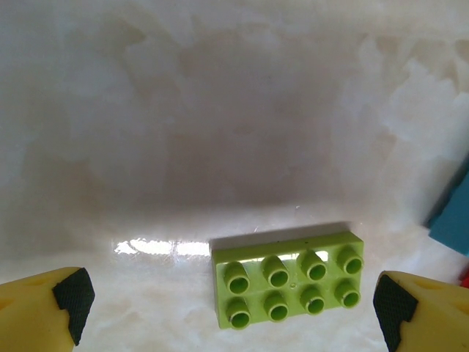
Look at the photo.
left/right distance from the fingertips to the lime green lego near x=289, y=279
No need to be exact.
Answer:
right by 2 cm
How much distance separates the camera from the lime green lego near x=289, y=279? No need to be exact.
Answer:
about 11 cm
